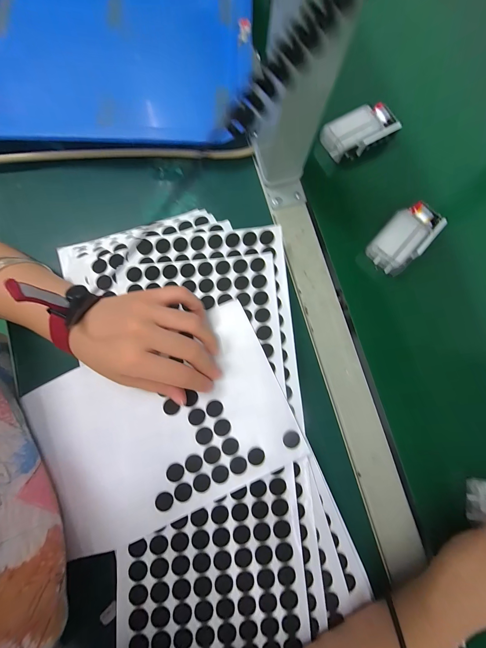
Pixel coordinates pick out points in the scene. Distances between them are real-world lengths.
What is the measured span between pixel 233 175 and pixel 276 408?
25.5cm

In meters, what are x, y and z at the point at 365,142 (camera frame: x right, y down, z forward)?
(0.134, -0.198, 0.278)

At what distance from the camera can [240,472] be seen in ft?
0.71

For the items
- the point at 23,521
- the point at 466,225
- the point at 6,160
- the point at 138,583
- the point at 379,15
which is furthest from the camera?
the point at 466,225

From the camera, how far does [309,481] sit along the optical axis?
0.22 meters

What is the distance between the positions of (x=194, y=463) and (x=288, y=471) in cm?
8.1

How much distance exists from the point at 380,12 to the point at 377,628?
0.71 metres

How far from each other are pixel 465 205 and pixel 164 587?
0.89 metres

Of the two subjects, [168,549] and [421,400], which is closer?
[168,549]

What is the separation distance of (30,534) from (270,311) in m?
0.25

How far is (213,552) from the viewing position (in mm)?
209

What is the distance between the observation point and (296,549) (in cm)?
21.2

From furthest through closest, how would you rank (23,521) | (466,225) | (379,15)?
(466,225)
(379,15)
(23,521)

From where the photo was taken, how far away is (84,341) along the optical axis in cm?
19.0

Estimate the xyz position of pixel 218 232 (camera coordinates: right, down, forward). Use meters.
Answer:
(-0.024, -0.089, 0.248)

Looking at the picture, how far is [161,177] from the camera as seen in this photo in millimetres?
286

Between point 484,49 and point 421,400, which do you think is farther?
point 421,400

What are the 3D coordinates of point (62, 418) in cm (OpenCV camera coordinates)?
(-16.3, 8.5, 22.9)

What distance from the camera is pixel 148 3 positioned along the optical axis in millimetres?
328

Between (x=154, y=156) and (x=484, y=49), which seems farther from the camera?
(x=484, y=49)

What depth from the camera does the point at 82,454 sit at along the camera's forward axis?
0.22 m

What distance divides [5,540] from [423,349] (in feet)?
2.85

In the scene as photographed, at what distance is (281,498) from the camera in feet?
0.71
